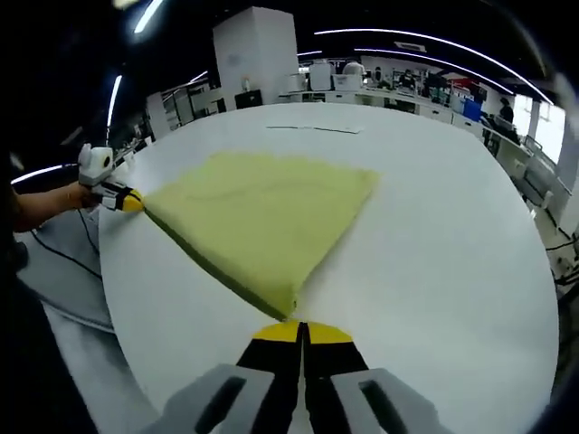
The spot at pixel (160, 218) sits 0.241 metres from the camera.
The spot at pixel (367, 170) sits 0.267 metres from the camera.
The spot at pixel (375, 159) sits 0.298 metres from the camera.
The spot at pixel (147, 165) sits 0.537 metres from the camera.
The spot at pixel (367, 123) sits 0.500 metres from the camera.
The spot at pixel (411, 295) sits 0.126 metres from the camera.
